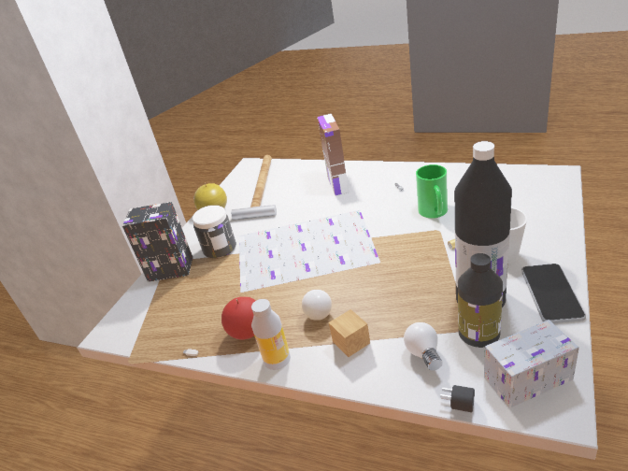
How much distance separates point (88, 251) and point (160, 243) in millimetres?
958

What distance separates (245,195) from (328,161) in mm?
260

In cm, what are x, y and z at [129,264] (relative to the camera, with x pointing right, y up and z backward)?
(-65.9, -10.1, -190.9)

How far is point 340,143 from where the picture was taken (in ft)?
4.187

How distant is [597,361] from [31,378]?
7.492ft

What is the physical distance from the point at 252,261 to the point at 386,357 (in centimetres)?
41.1

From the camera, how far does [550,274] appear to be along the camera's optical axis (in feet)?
3.257

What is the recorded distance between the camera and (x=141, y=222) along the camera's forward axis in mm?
1100

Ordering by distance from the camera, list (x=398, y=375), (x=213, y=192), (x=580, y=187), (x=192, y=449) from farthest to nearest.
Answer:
(x=192, y=449)
(x=213, y=192)
(x=580, y=187)
(x=398, y=375)

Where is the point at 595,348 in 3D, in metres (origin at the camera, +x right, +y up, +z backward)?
(1.034, -0.413, -1.966)

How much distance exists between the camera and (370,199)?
1315mm

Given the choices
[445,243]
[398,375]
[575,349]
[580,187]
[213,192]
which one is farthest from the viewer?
[213,192]

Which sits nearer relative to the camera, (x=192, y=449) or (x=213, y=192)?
(x=213, y=192)

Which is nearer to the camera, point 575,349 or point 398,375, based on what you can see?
point 575,349

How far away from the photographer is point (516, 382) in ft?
2.504

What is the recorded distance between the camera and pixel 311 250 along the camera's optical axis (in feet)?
3.887

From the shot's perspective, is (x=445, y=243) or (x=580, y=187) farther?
(x=580, y=187)

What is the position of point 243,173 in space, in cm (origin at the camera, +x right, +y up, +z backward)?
(-20.3, 17.9, -153.7)

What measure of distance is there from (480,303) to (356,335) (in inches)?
8.33

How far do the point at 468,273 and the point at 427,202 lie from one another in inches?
14.60

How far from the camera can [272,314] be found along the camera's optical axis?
2.884 feet

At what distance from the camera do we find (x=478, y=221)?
32.94 inches

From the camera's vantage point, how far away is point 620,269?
2.266m
